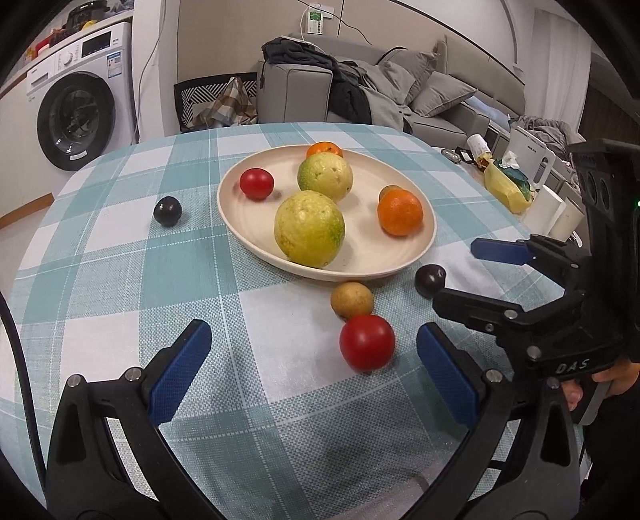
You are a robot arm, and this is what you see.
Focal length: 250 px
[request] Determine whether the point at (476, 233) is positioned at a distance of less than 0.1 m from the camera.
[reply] No
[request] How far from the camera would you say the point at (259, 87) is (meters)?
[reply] Around 1.321 m
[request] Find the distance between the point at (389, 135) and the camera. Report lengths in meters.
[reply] Around 0.519 m
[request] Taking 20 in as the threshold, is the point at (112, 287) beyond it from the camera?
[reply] No
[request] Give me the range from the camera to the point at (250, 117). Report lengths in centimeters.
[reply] Around 147.7 cm
